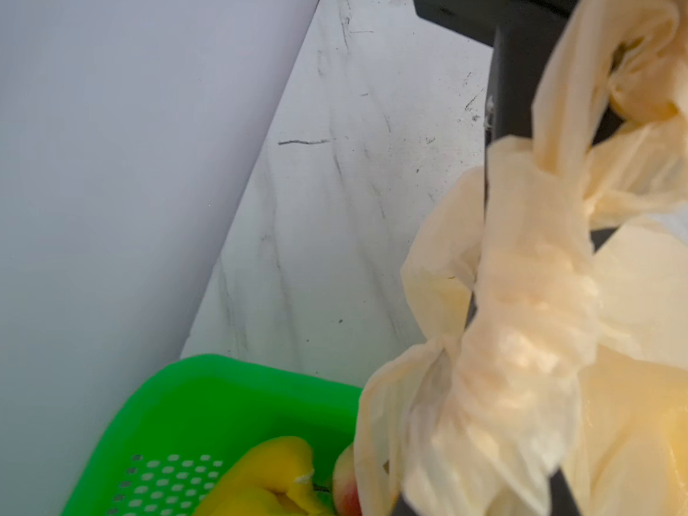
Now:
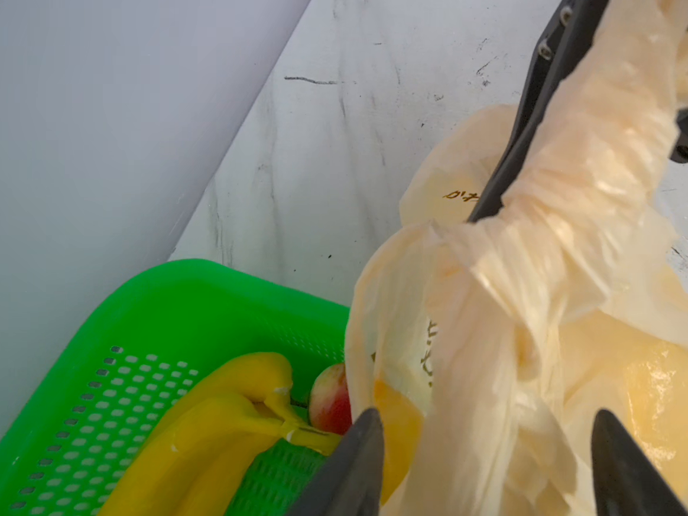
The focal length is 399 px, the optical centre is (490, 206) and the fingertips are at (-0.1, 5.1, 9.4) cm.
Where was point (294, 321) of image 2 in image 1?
[309, 405]
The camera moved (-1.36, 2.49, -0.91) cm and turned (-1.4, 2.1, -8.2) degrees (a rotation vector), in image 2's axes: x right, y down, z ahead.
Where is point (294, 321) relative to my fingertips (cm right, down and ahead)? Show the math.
Same point in image 1: (309, 405)
Lens distortion: small, but non-square pixels can throw off triangulation
Estimated depth ≈ 26.4 cm
Right of the camera ≈ -13.0 cm
Down from the camera ≈ 7.1 cm
Offset = (right, down, depth) - fingertips = (-13.0, 7.1, 26.4) - (-0.1, 5.1, 9.4) = (-12.9, 2.0, 17.0) cm
Is that point where the fingertips would close? no
